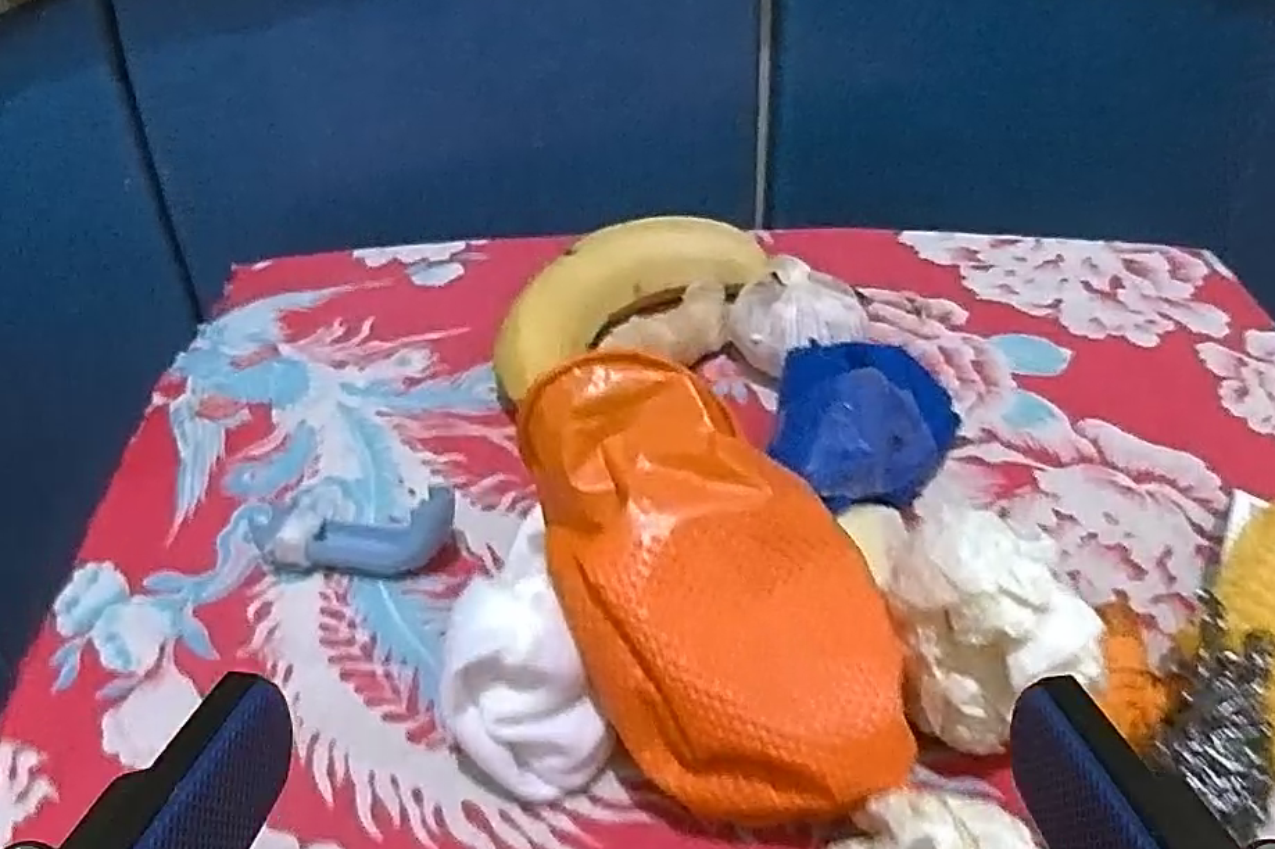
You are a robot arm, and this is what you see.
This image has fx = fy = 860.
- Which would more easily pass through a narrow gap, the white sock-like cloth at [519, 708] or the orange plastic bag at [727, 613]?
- the white sock-like cloth
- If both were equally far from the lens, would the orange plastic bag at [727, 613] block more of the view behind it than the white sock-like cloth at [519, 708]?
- yes
